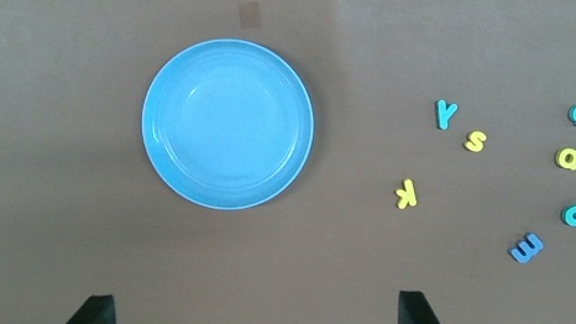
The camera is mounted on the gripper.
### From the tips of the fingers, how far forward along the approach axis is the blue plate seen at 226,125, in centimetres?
Approx. 40.9 cm

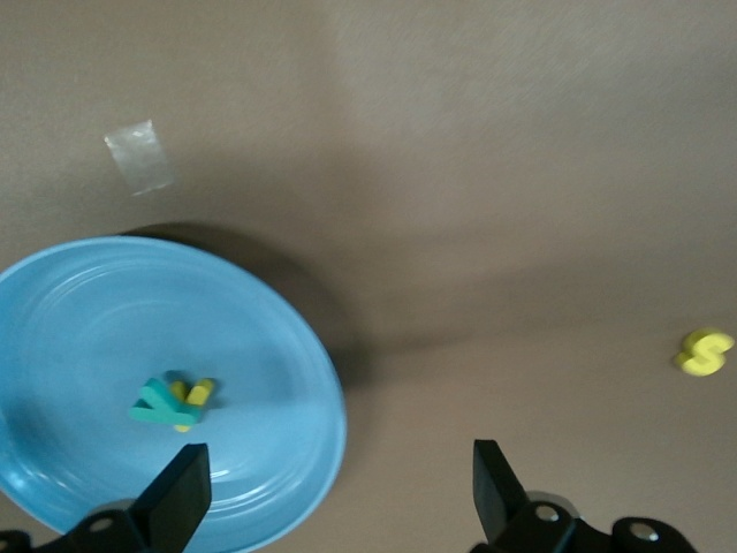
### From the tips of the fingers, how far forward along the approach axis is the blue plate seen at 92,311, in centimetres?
Approx. 6.9 cm

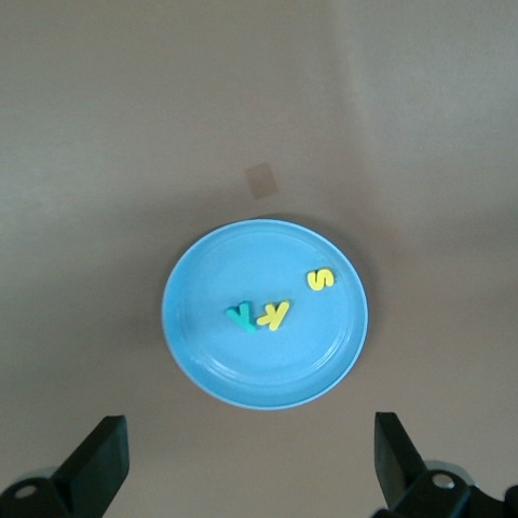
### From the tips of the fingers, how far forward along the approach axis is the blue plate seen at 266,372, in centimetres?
Approx. 26.8 cm

